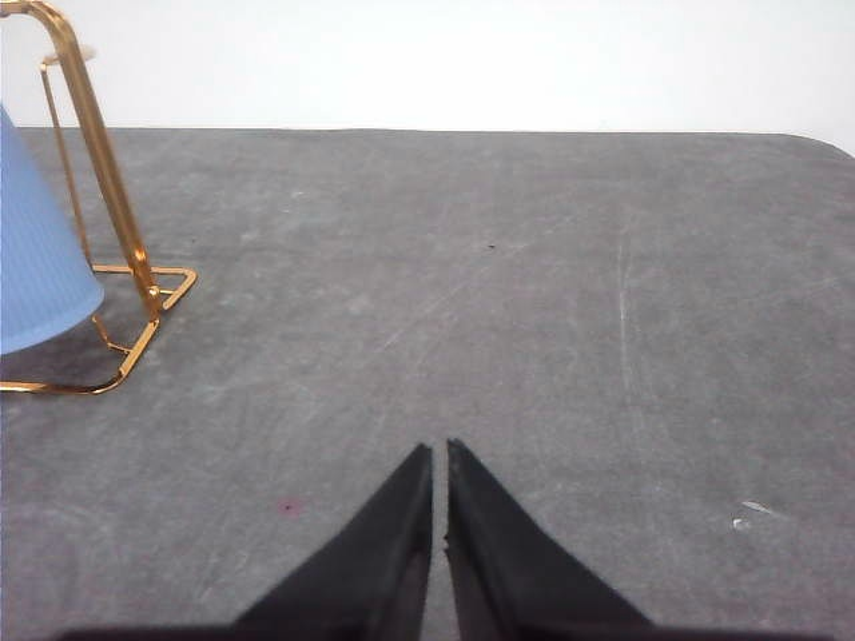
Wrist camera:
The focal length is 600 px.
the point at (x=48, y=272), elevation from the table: 71 mm
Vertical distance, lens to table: 207 mm
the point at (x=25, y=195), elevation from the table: 104 mm
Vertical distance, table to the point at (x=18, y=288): 70 mm
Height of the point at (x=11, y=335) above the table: 52 mm
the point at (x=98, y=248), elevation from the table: 0 mm
